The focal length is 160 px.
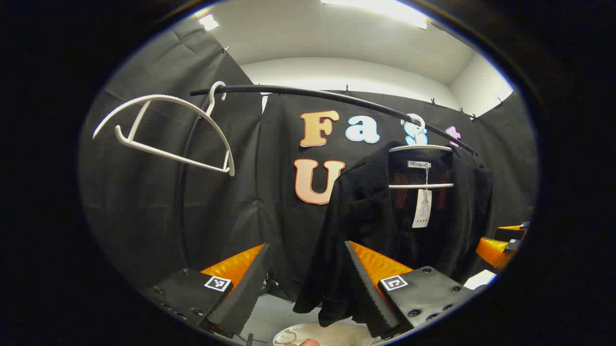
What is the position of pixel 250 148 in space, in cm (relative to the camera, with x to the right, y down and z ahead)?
(-40.7, -21.8, 102.7)

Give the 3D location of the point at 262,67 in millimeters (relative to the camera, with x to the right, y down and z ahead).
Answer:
(-615, -1686, 1551)

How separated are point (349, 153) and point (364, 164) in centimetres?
67.8

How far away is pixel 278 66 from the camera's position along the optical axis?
4.830 feet

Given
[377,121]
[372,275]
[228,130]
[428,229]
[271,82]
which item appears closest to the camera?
[372,275]

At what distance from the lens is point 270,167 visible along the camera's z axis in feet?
3.623

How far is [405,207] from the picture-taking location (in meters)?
0.291

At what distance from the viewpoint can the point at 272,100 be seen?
3.893ft

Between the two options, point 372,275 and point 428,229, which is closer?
point 372,275

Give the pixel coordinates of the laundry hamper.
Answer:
[298,334]

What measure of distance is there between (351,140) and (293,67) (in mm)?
1338

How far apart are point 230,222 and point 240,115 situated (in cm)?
79.6

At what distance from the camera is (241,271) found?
7.9cm

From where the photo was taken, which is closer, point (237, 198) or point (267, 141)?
point (237, 198)

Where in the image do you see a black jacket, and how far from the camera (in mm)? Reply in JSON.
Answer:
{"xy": [385, 221], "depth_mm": 270}

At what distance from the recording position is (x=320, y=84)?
3.893 ft

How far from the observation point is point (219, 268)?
7.6cm

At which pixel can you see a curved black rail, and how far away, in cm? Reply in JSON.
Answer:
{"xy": [337, 98], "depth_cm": 27.9}

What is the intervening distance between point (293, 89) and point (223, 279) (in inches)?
13.24

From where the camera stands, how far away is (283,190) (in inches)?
43.19

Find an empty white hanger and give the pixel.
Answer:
[163,129]
